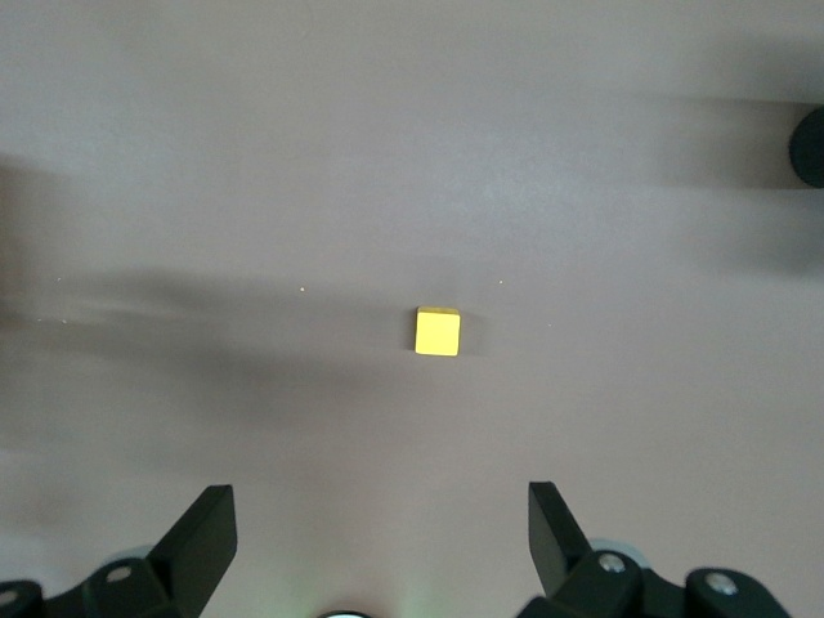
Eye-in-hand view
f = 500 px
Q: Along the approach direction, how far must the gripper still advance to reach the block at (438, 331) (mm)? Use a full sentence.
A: Looking down the gripper's axis, the fingertips are behind the block at (438, 331) by 413 mm.
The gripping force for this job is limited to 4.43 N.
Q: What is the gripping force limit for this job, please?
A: It is 4.43 N.
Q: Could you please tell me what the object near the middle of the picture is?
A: It is a small yellow block.
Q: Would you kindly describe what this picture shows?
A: A small yellow block sits on a plain grey surface, with black gripper fingers at the bottom corners and part of a dark, rounded object at the right edge.
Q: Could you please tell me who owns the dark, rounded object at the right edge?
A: I'm afraid the photo can't tell me who owns it.
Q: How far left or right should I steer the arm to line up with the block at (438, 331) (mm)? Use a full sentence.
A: The lateral move that lines the hand up with the block at (438, 331) is 41 mm right.
